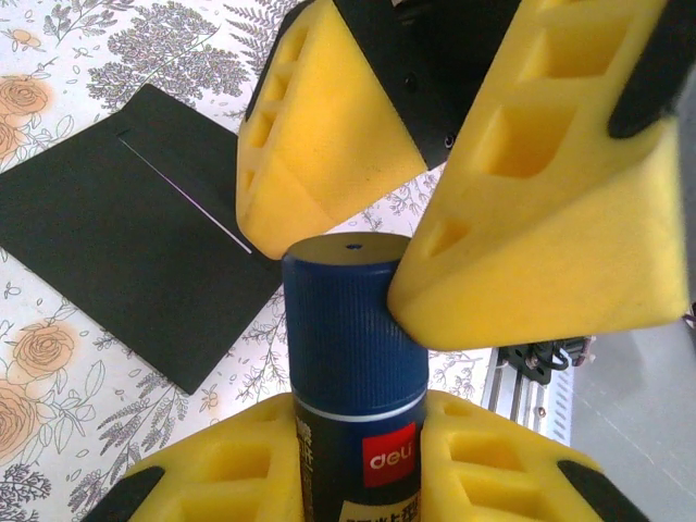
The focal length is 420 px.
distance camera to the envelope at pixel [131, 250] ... 27.8 centimeters
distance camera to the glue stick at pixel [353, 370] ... 6.7 centimeters
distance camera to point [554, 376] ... 47.2 centimeters
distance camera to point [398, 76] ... 12.2 centimeters
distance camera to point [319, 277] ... 6.4 centimeters
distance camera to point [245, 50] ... 41.1 centimeters
